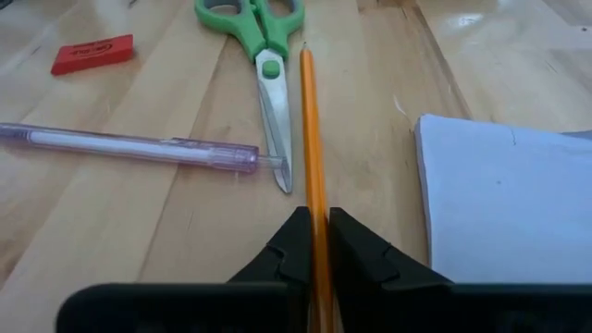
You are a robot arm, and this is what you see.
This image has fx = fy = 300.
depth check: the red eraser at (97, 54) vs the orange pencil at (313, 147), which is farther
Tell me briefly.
The more distant is the red eraser.

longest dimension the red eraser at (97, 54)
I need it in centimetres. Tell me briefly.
Looks like 4.7 centimetres.

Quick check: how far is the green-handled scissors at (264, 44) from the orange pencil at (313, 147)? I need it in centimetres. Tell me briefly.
Best guess: 8.6 centimetres.

